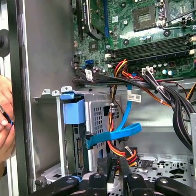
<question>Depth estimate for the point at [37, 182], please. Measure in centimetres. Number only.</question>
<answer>21.4</answer>
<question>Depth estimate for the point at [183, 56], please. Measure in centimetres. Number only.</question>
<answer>27.0</answer>
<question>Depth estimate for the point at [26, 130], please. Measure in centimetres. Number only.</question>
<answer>22.1</answer>
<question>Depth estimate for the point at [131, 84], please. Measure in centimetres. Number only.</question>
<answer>25.7</answer>
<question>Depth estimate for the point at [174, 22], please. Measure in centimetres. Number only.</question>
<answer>27.5</answer>
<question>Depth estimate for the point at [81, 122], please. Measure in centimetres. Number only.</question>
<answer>20.5</answer>
